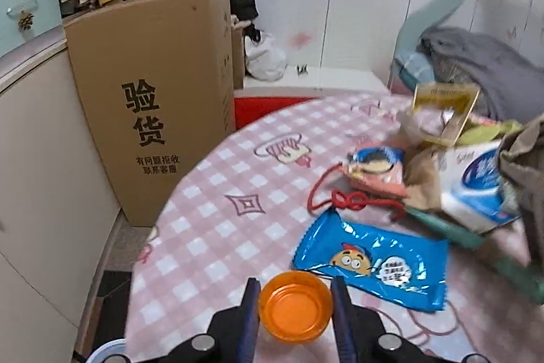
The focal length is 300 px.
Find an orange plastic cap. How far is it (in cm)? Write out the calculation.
Position in the image: (296, 312)
Edge pixels: (296, 270), (296, 344)
Apparent size = 344 - 270 = 74 px
Real size ≈ 3.0 cm
Distance = focal length × real size / apparent size = 300 × 3.0 / 74 = 12.2 cm
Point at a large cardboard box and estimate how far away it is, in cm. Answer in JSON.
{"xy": [157, 94], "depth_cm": 70.8}
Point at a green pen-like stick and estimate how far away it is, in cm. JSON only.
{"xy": [482, 252], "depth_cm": 18.3}
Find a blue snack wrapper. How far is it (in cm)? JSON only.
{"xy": [370, 261], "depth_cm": 17.5}
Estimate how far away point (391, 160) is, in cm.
22.3
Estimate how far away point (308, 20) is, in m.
1.185
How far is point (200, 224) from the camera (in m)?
0.200
